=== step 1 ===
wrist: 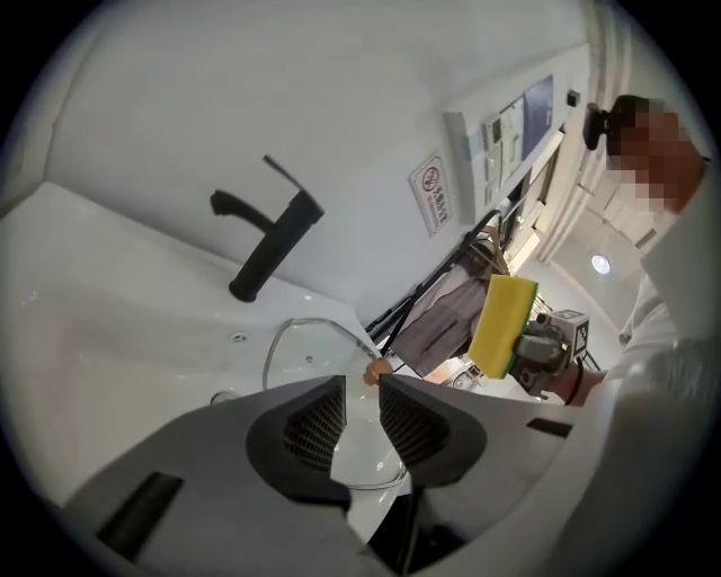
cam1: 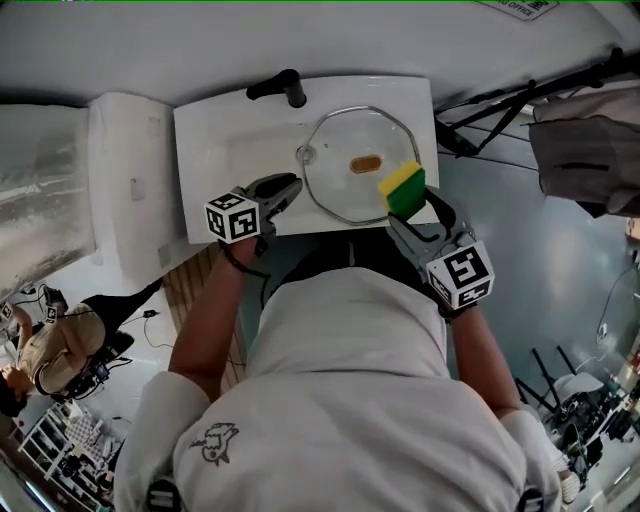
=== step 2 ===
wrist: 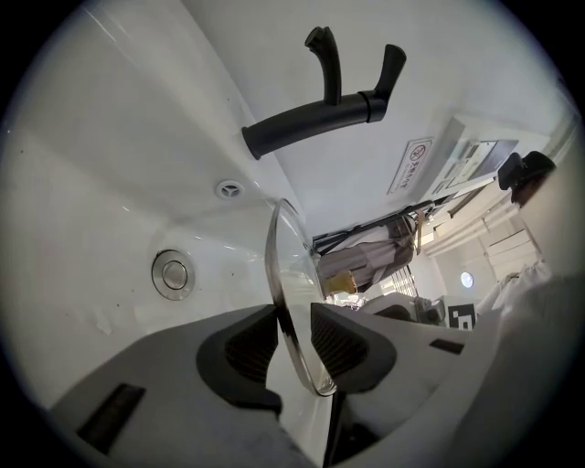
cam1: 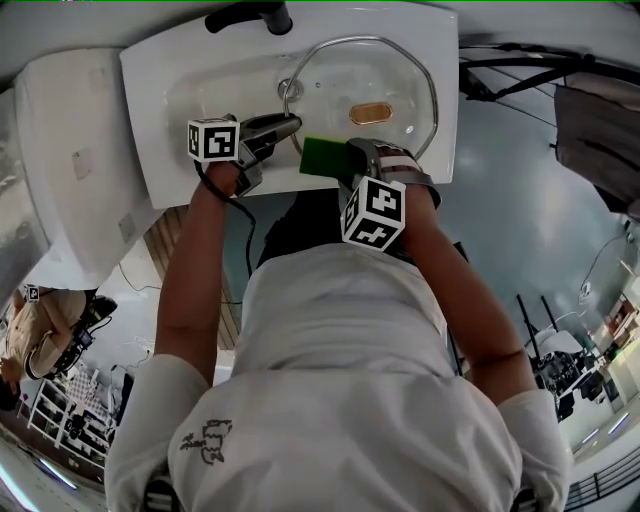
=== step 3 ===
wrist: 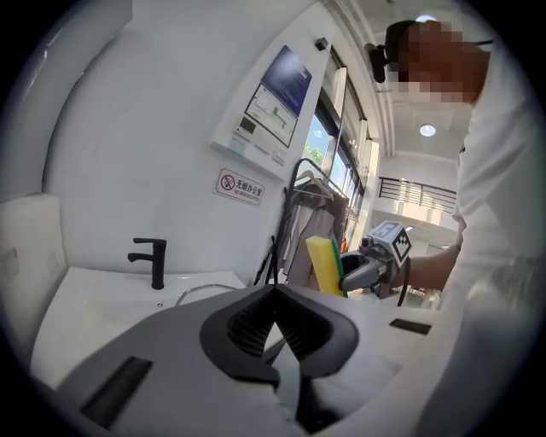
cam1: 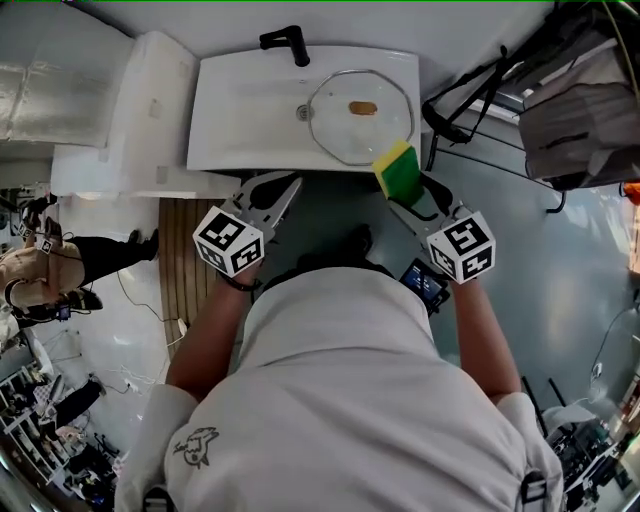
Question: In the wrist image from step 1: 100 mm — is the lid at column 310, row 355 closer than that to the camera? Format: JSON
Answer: {"result": false}

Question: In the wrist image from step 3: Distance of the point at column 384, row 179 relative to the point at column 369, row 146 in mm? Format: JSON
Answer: {"result_mm": 1485}

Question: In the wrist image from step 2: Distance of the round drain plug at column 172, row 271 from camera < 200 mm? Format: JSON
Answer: {"result": true}

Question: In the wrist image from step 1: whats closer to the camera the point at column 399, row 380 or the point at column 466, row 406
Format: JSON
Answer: {"result": "point at column 466, row 406"}

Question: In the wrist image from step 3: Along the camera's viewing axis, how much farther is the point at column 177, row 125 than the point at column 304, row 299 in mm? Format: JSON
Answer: {"result_mm": 262}

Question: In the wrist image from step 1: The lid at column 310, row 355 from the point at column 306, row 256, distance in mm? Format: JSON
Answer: {"result_mm": 211}

